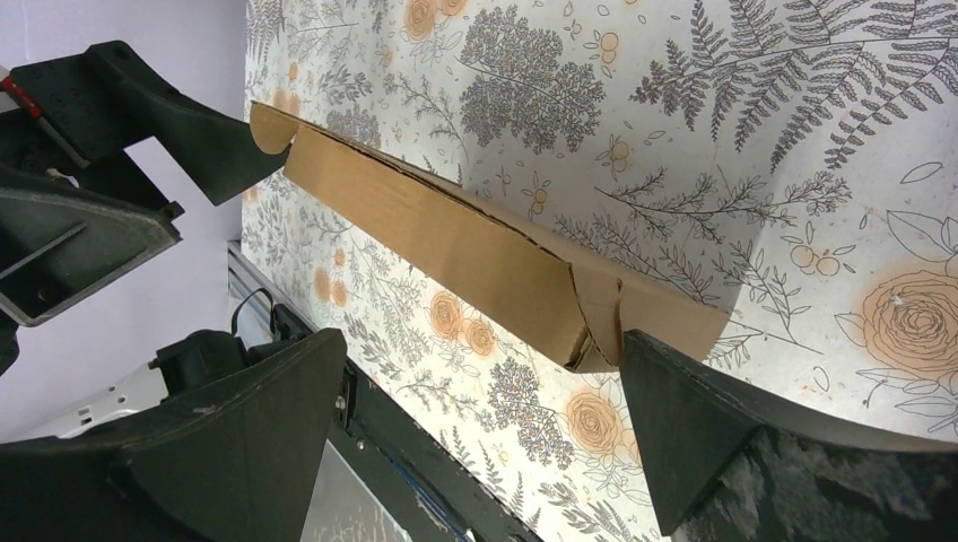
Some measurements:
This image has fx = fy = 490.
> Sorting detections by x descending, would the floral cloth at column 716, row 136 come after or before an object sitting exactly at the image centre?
before
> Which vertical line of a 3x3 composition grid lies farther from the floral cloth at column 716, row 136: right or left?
left
